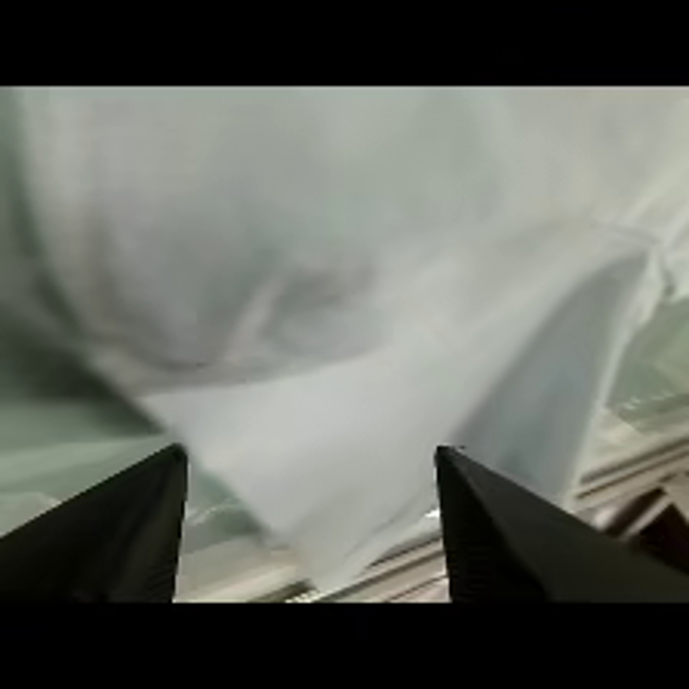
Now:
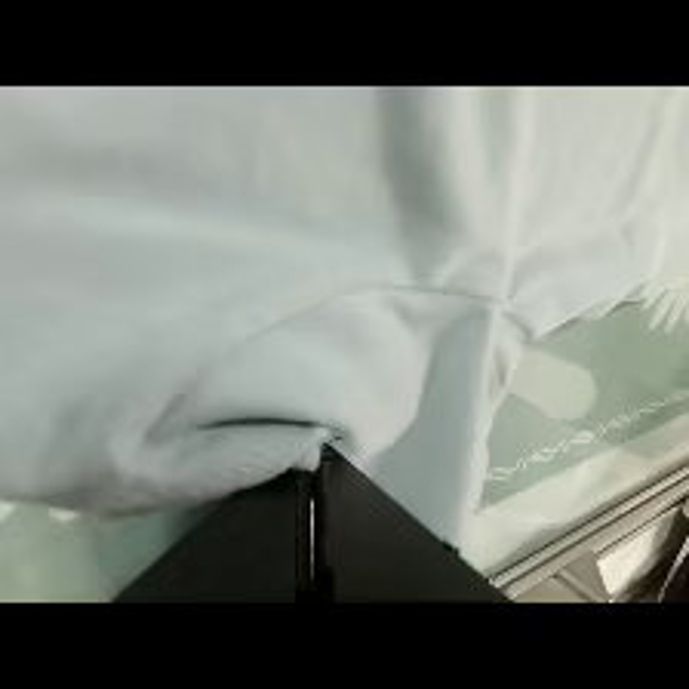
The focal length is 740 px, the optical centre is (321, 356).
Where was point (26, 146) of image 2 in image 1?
out of view
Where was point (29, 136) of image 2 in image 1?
out of view
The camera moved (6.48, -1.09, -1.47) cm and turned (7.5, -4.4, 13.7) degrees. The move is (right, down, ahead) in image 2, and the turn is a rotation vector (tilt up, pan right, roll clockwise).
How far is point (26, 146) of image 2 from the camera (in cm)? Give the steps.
In image 1: out of view, so can't triangulate
Estimated depth ≈ 13.9 cm
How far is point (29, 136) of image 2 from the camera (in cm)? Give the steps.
In image 1: out of view, so can't triangulate
Estimated depth ≈ 13.9 cm
